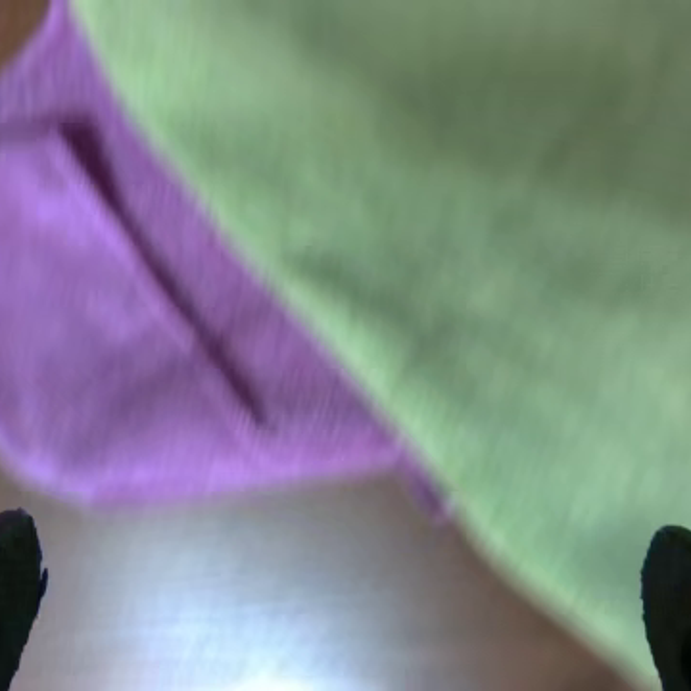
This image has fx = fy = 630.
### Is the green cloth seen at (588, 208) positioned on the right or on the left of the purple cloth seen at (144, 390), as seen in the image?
Right.

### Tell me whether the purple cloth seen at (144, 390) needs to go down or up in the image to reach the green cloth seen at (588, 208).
Up.

